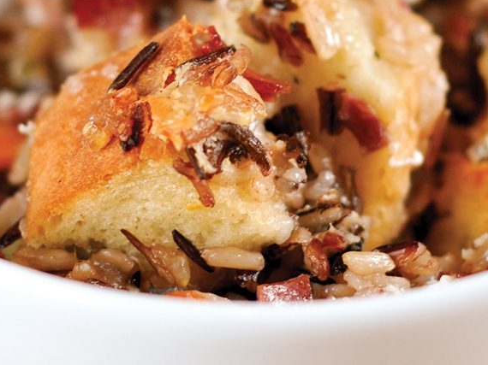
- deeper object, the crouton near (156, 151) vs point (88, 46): Point (88, 46)
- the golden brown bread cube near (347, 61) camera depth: 21.2 centimeters
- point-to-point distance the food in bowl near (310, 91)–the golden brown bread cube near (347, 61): 0.7 centimeters
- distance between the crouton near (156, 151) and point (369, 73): 3.2 centimeters
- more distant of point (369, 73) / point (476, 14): Point (476, 14)
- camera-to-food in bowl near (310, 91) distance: 21.6 centimeters
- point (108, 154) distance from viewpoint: 20.1 centimeters
